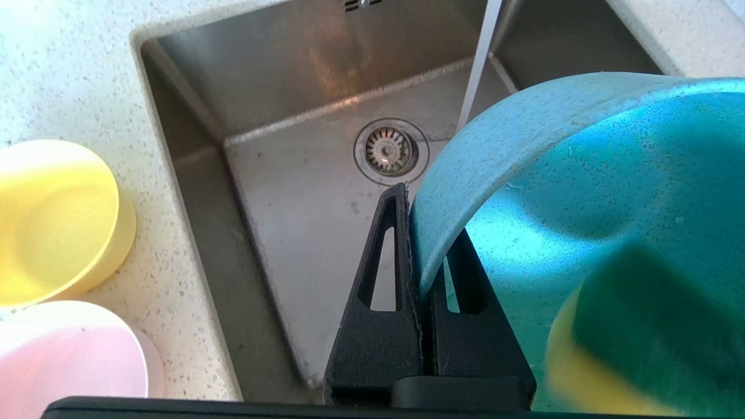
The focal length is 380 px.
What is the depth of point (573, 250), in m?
0.183
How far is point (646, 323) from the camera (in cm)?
16.6
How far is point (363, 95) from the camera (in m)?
0.628
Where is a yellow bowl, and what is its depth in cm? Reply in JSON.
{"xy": [68, 223], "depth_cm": 30.1}
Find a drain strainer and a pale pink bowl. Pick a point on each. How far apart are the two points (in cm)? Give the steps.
Drain strainer: at (391, 147), depth ≈ 61.3 cm
Pale pink bowl: at (73, 352), depth ≈ 25.9 cm
Difference in the image plane ≈ 31.5 cm
Depth difference = 61.3 - 25.9 = 35.4 cm
Total distance = sqrt(difference in the image plane^2 + depth difference^2) = sqrt(31.5^2 + 35.4^2) = 47.4 cm
